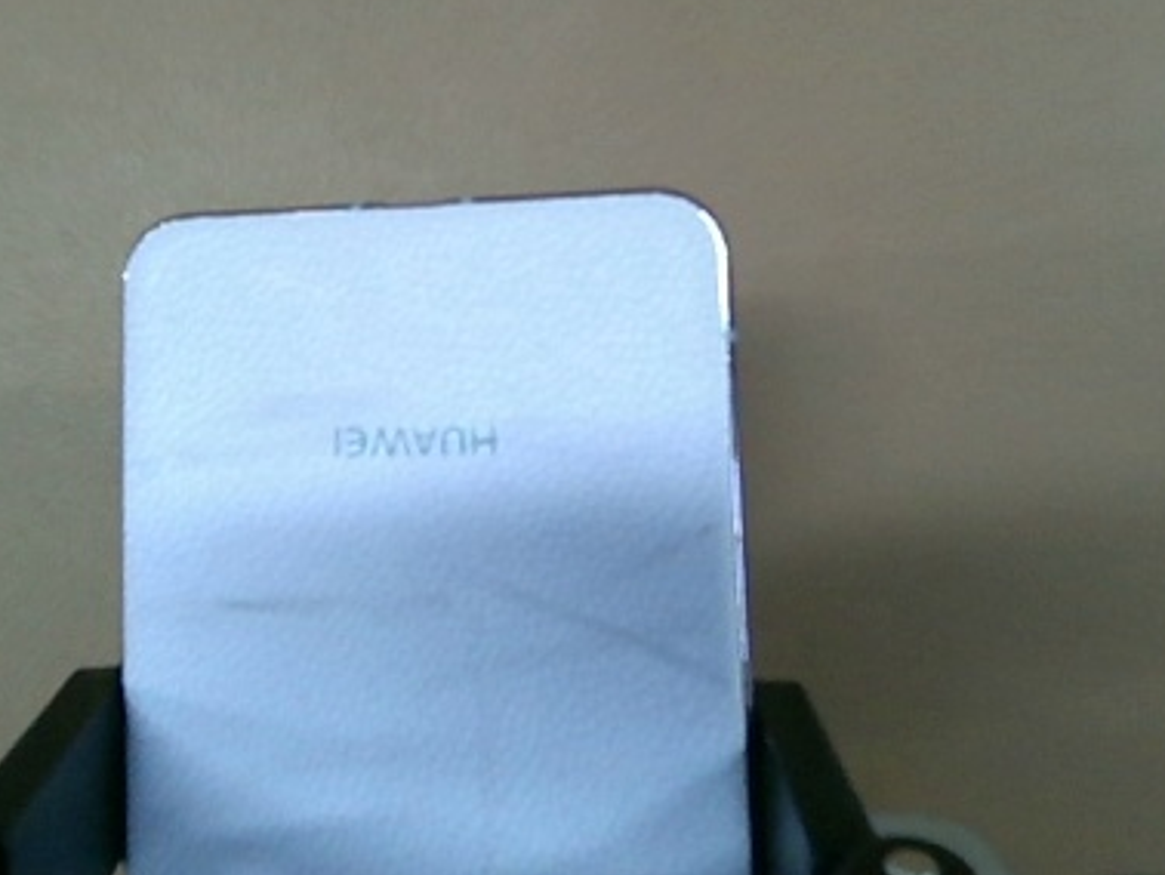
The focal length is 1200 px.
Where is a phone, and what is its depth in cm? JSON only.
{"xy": [436, 568], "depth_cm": 13.9}
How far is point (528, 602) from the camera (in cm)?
13.7
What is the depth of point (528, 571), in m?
0.138
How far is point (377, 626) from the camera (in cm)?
13.8
